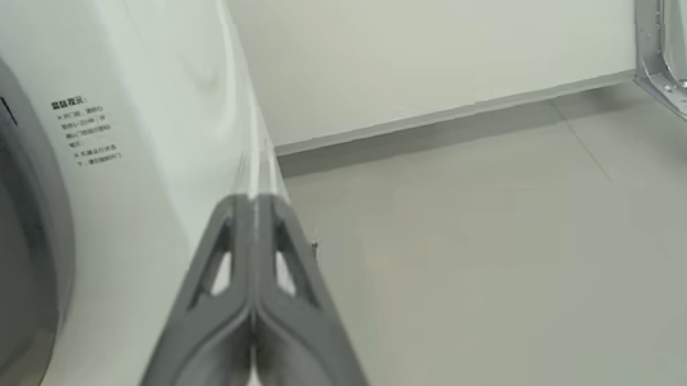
Need depth of the point at (420, 19) from the camera.
Answer: 96.9 cm
Work out how far the point at (632, 313) is from the camera's viewpoint.
Answer: 75.7 cm
Please report the distance between the lens and the point at (438, 7).
Answer: 96.2 cm
From the camera's point of view, is the point at (515, 166) or the point at (52, 215) farther away?
Answer: the point at (515, 166)
